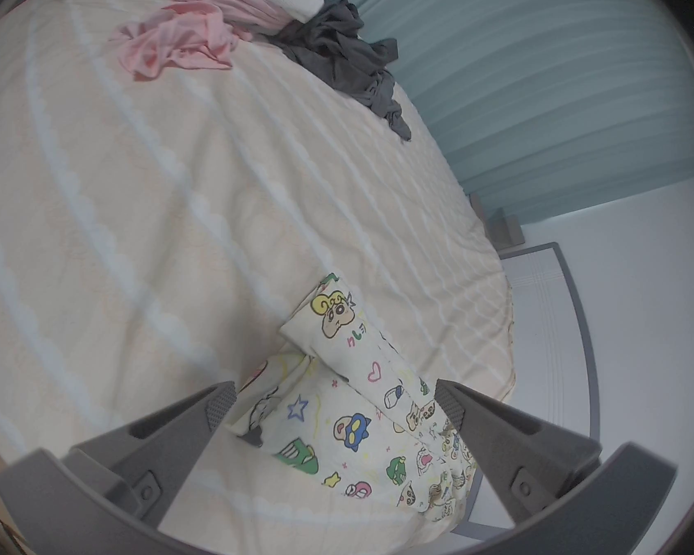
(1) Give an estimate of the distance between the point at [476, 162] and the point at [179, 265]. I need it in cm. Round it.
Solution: ~159 centimeters.
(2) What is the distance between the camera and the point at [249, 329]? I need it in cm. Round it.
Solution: ~16 centimeters.
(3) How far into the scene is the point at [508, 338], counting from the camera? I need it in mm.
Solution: ~604 millimeters.
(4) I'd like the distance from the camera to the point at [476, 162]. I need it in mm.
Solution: ~1154 millimeters.
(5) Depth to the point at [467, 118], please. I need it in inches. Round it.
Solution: ~38 inches.
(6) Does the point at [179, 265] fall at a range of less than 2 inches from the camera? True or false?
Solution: False.
